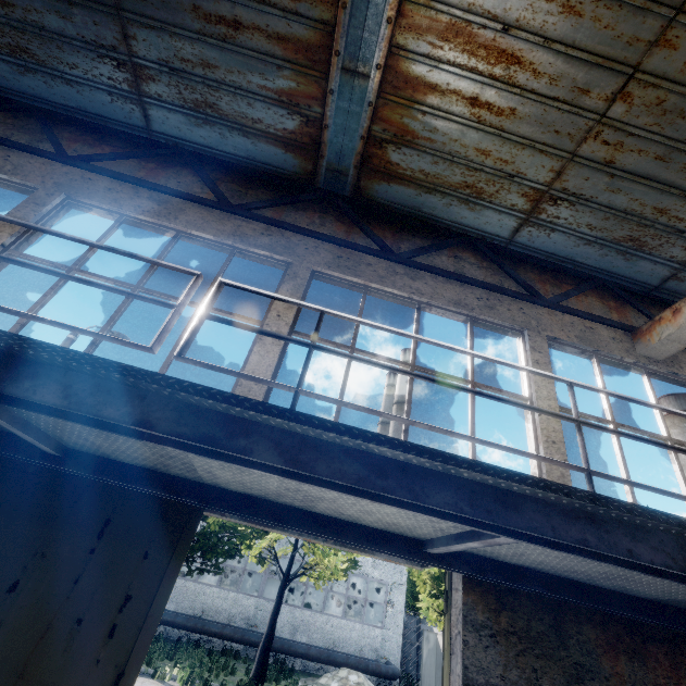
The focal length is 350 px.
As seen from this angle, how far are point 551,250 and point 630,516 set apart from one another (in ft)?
20.9

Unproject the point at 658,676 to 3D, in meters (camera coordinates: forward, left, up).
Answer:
(3.48, -3.17, -3.36)

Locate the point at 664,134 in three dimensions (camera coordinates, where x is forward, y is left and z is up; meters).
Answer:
(5.02, -4.64, 3.01)

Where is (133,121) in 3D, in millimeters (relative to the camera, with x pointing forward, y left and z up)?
(6480, 3891, 4112)

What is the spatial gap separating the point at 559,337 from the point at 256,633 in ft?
72.9

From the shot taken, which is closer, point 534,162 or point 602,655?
point 602,655

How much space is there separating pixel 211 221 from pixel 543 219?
5898 millimetres

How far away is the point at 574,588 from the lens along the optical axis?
3.43m

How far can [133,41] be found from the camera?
17.9 ft

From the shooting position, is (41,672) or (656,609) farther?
(656,609)

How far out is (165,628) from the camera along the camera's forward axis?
19.7 m

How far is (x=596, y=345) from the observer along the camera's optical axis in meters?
5.98

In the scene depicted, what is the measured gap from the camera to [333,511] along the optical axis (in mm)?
3143

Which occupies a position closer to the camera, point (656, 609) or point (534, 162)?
point (656, 609)

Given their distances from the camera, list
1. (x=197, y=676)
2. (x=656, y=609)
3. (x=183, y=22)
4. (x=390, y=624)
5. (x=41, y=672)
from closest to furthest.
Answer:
(x=41, y=672)
(x=656, y=609)
(x=183, y=22)
(x=197, y=676)
(x=390, y=624)

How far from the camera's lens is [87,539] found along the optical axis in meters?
3.45

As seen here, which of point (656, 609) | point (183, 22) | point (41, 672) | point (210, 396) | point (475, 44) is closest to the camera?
point (210, 396)

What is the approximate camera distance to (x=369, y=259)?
19.9 ft

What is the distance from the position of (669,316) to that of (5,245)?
1012 centimetres

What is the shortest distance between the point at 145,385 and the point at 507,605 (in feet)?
13.5

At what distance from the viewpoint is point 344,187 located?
6.77m

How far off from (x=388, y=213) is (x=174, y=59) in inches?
168

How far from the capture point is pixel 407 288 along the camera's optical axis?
19.2 feet
